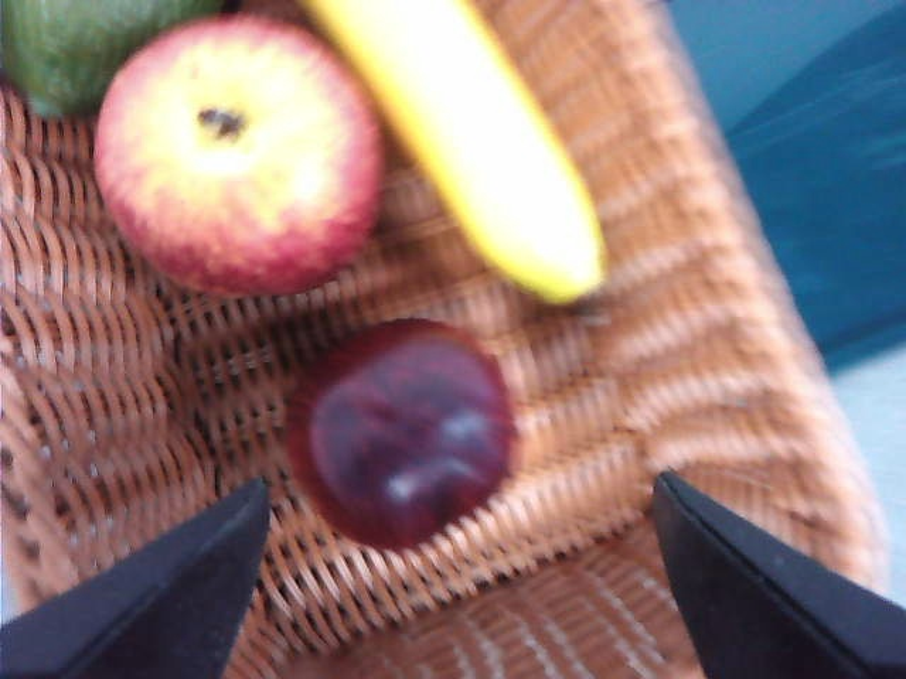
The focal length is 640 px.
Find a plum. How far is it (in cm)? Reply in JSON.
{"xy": [401, 432], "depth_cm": 14.9}
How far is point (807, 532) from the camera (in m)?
0.168
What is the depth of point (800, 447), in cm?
16.7
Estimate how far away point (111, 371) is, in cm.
17.7
